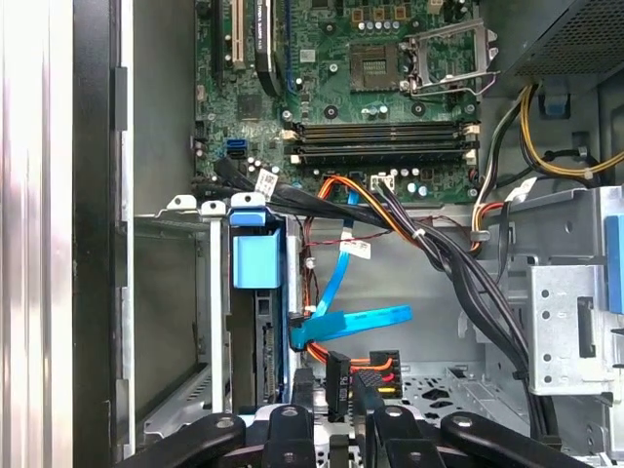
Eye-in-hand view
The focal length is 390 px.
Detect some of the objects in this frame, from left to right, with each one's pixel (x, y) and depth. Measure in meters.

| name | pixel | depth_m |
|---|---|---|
| silver metal bracket | [179, 202] | 0.199 |
| silver metal bracket | [190, 403] | 0.235 |
| silver metal bracket | [213, 213] | 0.194 |
| blue plastic latch | [238, 217] | 0.189 |
| silver metal bracket | [242, 200] | 0.193 |
| blue plastic latch | [255, 258] | 0.193 |
| black cable bundle | [287, 199] | 0.268 |
| green motherboard | [304, 93] | 0.337 |
| black cable bundle | [464, 272] | 0.243 |
| silver metal bracket | [477, 82] | 0.310 |
| yellow cable | [526, 100] | 0.308 |
| black cable bundle | [549, 156] | 0.330 |
| silver metal bracket | [573, 347] | 0.179 |
| blue plastic latch | [614, 225] | 0.175 |

